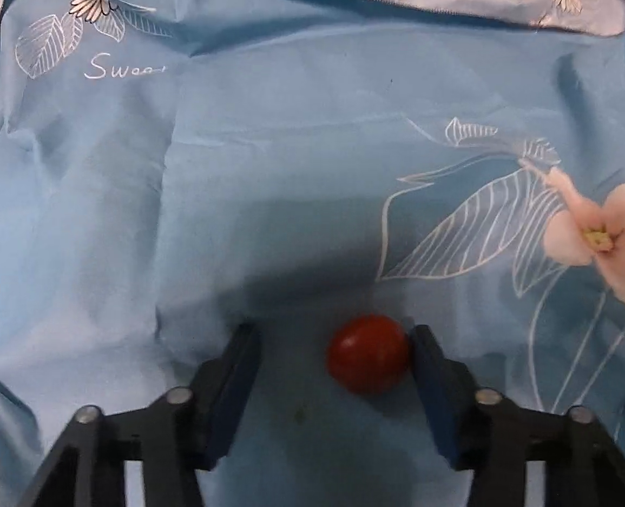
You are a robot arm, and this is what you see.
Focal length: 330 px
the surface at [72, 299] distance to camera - 4.0 inches
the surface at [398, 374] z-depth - 4.2 inches
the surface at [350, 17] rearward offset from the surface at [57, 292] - 7.2 inches
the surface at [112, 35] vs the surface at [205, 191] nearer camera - The surface at [205, 191]
